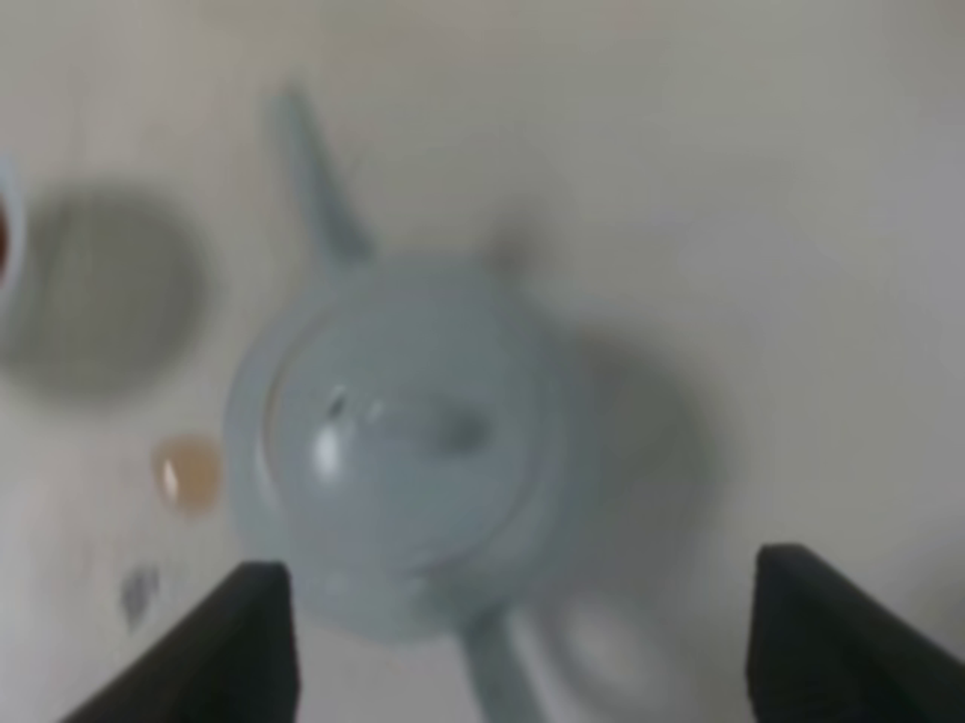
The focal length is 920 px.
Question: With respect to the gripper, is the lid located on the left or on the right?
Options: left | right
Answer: left

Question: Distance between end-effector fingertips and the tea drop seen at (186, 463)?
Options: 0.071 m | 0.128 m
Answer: 0.128 m

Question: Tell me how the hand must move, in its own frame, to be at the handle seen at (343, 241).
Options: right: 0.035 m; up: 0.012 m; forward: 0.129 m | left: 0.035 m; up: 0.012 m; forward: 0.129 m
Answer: left: 0.035 m; up: 0.012 m; forward: 0.129 m

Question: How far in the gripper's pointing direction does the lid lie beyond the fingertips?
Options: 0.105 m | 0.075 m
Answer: 0.105 m

